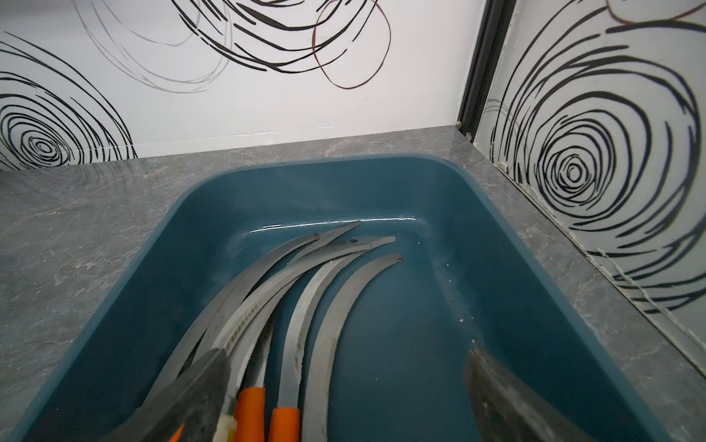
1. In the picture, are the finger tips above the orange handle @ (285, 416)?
Yes.
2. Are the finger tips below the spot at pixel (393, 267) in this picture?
Yes.
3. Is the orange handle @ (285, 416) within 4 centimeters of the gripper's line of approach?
No.
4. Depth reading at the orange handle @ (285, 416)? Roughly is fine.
14 centimeters.
